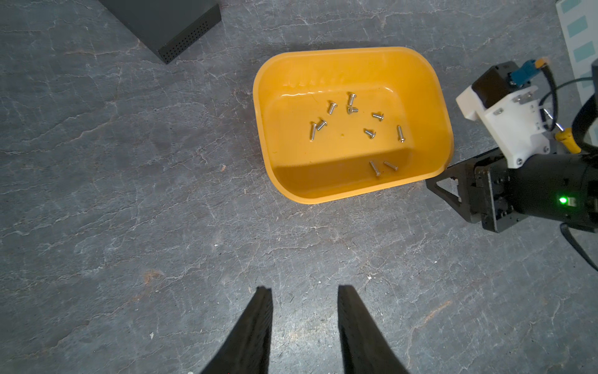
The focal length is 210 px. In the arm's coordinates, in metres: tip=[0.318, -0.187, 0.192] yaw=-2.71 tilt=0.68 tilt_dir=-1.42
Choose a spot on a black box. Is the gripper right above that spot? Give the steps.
Black box: at (167, 24)
Where the gripper would land: (271, 250)
Gap right in the picture ≈ -0.133 m
Gap up in the picture ≈ 0.256 m
Picture right, in the arm's axes = (cos(yaw), sin(yaw)) = (cos(-2.71), sin(-2.71)) = (-0.908, -0.418)
Picture up, in the arm's axes = (-sin(yaw), cos(yaw)) = (0.418, -0.908)
Move = gap right × picture right + gap up × picture up = -0.133 × (-0.908, -0.418) + 0.256 × (0.418, -0.908) = (0.228, -0.177) m
New position = tip + move = (0.318, -0.187) + (0.228, -0.177) = (0.546, -0.364) m
Distance to move = √(0.228² + (-0.177)²) = 0.289 m
Lined up (within 0.02 m)? 0.289 ≥ 0.02, so no
